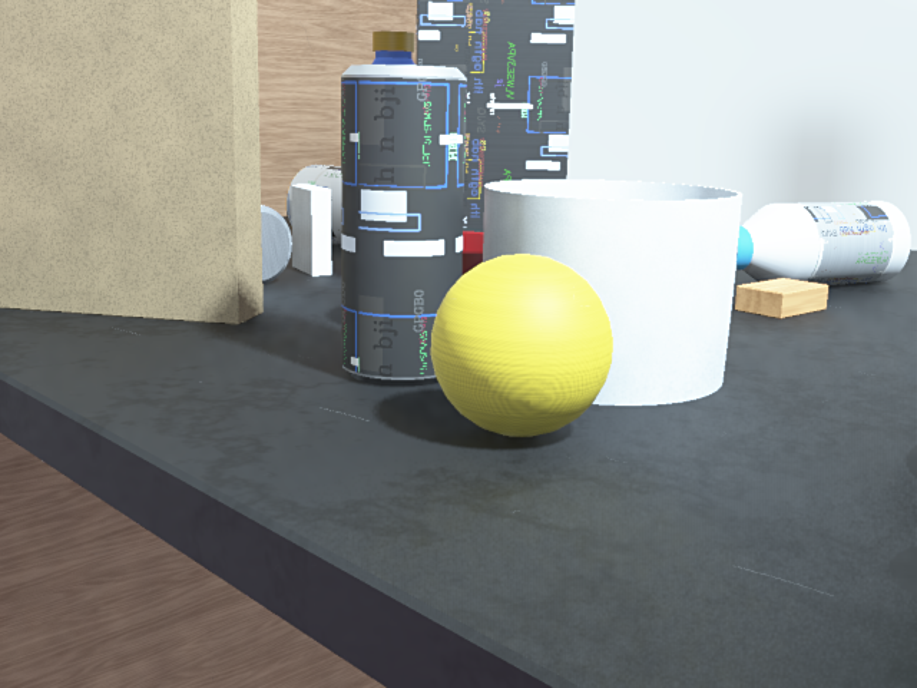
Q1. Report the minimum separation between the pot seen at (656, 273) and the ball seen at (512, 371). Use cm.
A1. Around 1.4 centimetres.

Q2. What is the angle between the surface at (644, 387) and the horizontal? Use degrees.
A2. Around 88°.

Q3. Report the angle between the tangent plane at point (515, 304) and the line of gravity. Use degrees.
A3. Around 39°.

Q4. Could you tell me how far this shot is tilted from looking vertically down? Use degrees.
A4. Around 77°.

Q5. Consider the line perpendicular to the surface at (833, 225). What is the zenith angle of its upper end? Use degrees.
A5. Around 55°.

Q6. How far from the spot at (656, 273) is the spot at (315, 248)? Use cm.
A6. Around 35.2 centimetres.

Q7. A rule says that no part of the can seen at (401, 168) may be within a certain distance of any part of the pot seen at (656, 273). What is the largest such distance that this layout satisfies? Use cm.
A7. Around 1.0 centimetres.

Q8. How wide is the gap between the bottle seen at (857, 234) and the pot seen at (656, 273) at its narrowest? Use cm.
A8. Around 18.6 centimetres.

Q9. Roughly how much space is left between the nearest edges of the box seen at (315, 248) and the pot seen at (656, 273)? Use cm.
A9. Around 24.0 centimetres.

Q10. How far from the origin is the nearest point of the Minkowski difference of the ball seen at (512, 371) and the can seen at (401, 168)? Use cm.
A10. Around 3.7 centimetres.

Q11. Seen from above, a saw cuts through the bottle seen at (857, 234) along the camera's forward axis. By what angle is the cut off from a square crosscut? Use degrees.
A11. Around 24°.

